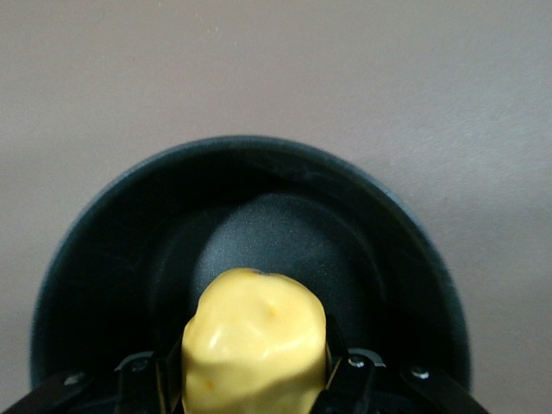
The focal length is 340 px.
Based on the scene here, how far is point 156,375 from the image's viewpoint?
10.8 centimetres

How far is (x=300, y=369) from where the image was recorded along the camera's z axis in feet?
0.38

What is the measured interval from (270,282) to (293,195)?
9.0 cm

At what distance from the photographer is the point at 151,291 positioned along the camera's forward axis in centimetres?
21.1

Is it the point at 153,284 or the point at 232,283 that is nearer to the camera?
the point at 232,283

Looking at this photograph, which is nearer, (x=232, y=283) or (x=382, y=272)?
(x=232, y=283)

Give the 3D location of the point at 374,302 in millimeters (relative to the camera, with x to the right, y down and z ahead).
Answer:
(58, 57, 201)

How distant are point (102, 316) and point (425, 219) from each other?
0.19 metres

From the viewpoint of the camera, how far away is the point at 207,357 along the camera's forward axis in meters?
0.11

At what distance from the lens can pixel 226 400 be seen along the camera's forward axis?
111mm

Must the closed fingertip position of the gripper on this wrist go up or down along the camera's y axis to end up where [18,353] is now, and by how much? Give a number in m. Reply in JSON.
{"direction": "down", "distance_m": 0.040}

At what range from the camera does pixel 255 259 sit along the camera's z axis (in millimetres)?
212

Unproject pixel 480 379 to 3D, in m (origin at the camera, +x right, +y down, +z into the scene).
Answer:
(0.118, 0.100, 0.193)

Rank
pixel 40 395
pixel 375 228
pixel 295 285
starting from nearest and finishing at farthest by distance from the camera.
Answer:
pixel 40 395
pixel 295 285
pixel 375 228

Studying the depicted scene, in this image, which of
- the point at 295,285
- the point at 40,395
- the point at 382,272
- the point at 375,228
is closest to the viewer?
the point at 40,395

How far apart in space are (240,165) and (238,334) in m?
0.08

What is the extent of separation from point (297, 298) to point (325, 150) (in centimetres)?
11.3

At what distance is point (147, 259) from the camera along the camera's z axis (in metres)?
0.20

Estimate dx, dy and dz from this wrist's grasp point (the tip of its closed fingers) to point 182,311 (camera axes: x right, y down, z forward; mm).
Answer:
(-51, 7, 52)

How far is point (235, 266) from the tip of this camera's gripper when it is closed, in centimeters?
5.7

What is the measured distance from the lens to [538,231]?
0.20 m

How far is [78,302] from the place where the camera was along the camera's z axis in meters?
0.15

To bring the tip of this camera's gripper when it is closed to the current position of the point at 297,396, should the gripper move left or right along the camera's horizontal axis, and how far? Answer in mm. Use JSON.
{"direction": "right", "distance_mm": 18}

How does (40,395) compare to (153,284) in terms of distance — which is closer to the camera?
(40,395)

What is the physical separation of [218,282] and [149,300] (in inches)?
4.08

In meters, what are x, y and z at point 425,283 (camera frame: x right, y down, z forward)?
(0.060, 0.030, 0.134)

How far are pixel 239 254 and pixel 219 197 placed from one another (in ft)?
0.13
